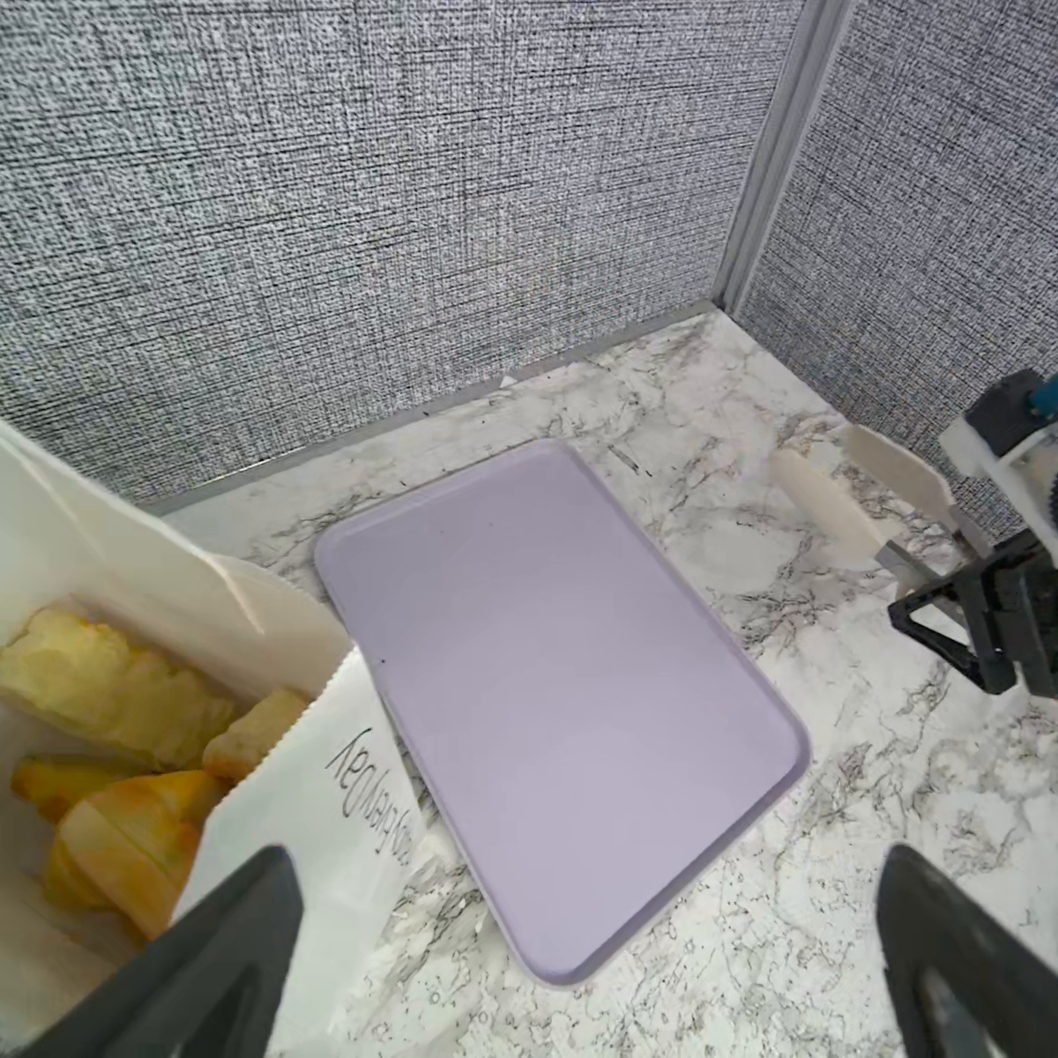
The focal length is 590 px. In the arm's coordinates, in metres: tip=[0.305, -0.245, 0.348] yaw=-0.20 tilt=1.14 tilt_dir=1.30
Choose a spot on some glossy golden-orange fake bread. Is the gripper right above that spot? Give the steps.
Glossy golden-orange fake bread: pixel (134, 838)
Going straight down, the gripper lands at: (492, 997)
Gap right in the picture ≈ -0.133 m
Gap up in the picture ≈ 0.034 m
Picture right, in the arm's axes = (cos(yaw), sin(yaw)) = (cos(-0.20), sin(-0.20)) = (0.980, -0.199)
Picture up, in the arm's axes = (-sin(yaw), cos(yaw)) = (0.199, 0.980)
Move = gap right × picture right + gap up × picture up = -0.133 × (0.980, -0.199) + 0.034 × (0.199, 0.980) = (-0.124, 0.060) m
New position = tip + move = (0.305, -0.245) + (-0.124, 0.060) = (0.181, -0.185) m
Distance to move = √((-0.124)² + 0.060²) = 0.138 m
Lined up (within 0.02 m)? 0.138 ≥ 0.02, so no
